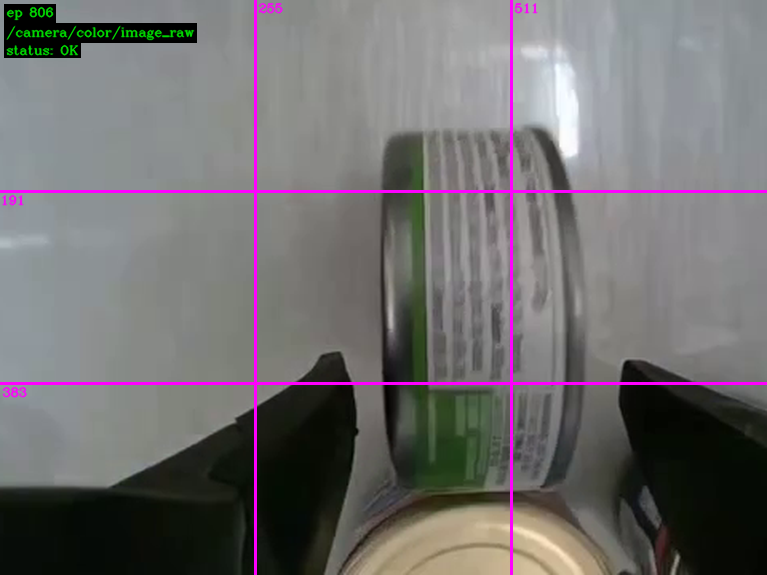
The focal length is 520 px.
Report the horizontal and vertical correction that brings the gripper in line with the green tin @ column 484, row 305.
left 5 mm and up 25 mm
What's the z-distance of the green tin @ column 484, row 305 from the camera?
approx. 80 mm
